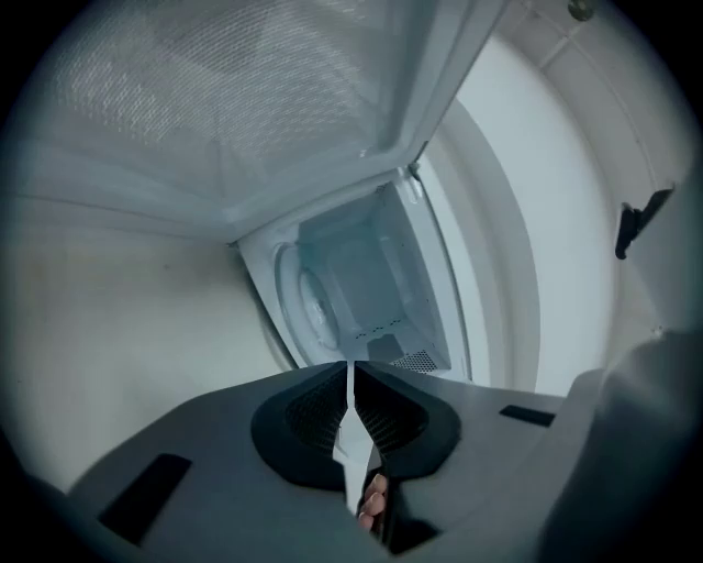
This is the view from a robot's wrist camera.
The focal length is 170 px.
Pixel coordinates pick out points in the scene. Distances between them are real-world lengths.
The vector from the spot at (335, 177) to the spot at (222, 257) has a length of sixteen centimetres.
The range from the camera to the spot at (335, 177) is fourteen centimetres.
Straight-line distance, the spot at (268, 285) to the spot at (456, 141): eighty-four centimetres.
